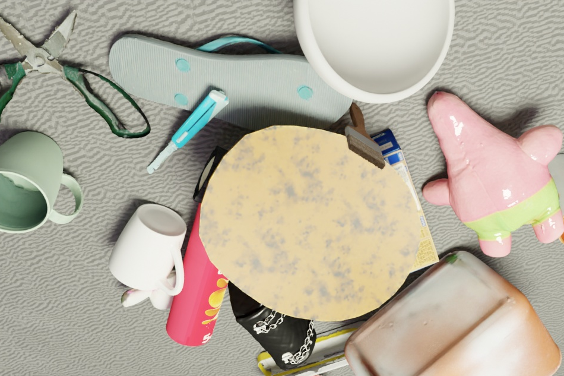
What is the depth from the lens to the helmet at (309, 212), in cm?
64.6
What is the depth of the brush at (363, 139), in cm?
60.3
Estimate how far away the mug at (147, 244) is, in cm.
71.1
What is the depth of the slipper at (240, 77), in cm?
61.1
